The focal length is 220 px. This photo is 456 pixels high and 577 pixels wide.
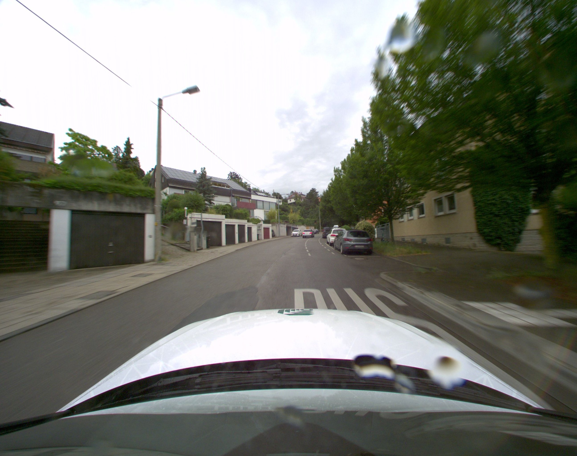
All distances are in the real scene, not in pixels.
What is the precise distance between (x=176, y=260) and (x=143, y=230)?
2066mm

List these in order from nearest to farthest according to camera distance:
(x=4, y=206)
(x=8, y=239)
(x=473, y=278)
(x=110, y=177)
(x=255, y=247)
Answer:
(x=473, y=278) < (x=4, y=206) < (x=8, y=239) < (x=110, y=177) < (x=255, y=247)

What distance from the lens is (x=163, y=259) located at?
10.5m

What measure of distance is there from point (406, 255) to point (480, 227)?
12.9 feet

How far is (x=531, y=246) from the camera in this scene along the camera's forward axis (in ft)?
35.7

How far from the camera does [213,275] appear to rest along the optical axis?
23.6 feet

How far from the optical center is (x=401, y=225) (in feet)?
63.6

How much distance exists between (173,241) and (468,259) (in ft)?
64.3

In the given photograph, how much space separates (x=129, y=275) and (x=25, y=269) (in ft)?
17.9

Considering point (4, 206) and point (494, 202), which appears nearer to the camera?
point (4, 206)

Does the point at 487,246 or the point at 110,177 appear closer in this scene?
the point at 487,246

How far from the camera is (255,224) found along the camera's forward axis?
3196cm

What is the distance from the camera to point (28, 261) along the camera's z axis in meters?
9.14

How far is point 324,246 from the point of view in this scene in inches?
703

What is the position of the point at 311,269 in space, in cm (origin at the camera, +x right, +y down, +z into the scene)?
(71, 155, 791)

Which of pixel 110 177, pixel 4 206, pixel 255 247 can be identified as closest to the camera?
pixel 4 206

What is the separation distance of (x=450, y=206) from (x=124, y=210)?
758 inches

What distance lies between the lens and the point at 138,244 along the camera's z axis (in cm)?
1010

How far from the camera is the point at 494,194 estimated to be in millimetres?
10706

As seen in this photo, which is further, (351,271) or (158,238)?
(158,238)

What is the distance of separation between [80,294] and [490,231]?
15972mm

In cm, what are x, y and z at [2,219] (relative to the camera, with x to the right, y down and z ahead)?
(-1678, -43, 1249)

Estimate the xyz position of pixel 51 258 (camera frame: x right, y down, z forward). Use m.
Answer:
(-9.38, 1.22, 8.39)
